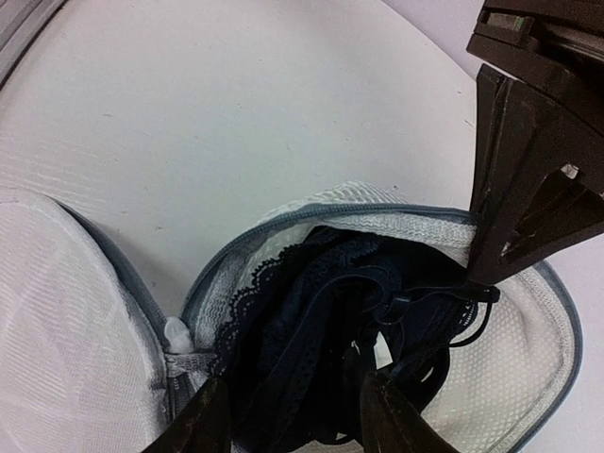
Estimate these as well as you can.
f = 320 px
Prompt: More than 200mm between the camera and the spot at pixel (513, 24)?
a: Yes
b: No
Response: b

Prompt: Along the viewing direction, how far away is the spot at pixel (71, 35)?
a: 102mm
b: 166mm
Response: b

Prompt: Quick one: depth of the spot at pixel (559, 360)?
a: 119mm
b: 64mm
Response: a

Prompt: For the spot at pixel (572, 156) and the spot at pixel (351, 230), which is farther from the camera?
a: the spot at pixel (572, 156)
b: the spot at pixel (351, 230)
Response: b

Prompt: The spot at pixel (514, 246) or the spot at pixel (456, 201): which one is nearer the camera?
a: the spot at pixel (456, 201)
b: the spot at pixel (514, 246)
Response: b

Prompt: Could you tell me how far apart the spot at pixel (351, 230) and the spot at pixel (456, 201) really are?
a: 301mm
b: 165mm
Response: a

